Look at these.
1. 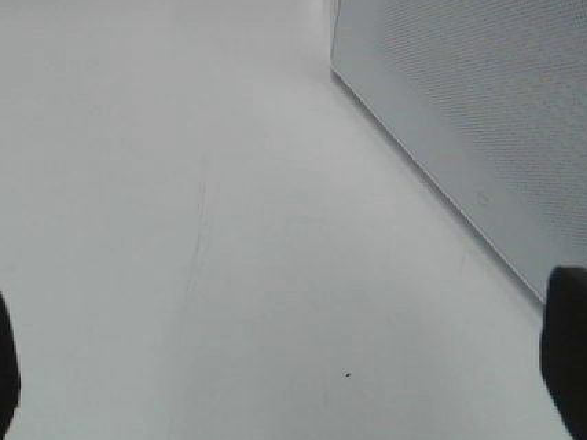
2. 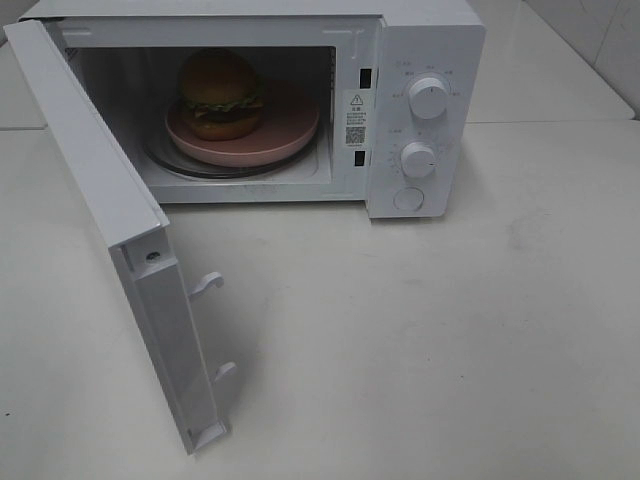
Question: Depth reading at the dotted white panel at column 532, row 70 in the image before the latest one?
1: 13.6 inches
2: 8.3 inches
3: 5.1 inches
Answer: 1: 13.6 inches

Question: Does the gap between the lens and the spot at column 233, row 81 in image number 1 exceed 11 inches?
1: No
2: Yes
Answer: 2: Yes

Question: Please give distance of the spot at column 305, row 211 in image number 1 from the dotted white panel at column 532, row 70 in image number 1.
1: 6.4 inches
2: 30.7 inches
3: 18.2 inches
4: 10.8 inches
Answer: 1: 6.4 inches

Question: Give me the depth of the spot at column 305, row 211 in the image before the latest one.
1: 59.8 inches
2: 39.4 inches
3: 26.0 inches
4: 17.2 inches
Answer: 4: 17.2 inches

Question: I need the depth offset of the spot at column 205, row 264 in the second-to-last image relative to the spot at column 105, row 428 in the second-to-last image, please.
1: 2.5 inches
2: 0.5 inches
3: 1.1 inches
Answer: 1: 2.5 inches

